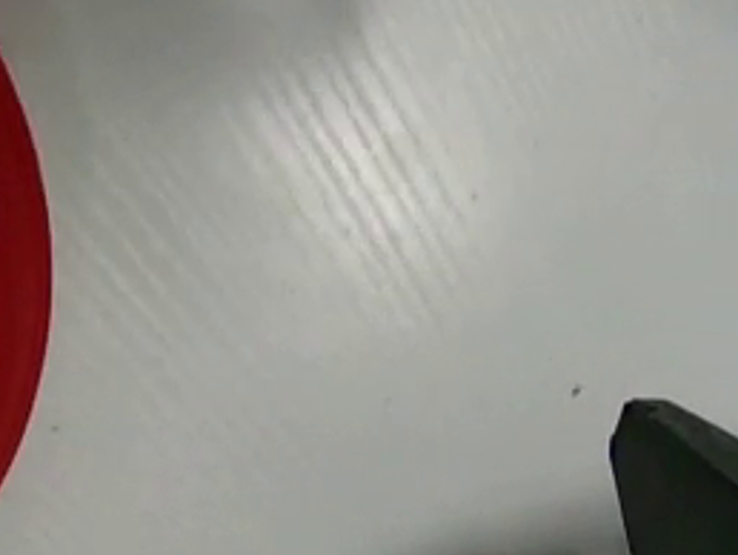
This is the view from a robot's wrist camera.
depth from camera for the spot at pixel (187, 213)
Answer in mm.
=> 236 mm.
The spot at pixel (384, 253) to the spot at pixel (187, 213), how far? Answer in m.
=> 0.045 m.
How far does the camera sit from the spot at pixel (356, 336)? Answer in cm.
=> 25.9 cm.
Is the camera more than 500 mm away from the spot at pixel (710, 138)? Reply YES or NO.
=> NO.
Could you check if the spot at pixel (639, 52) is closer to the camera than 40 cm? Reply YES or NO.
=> YES.
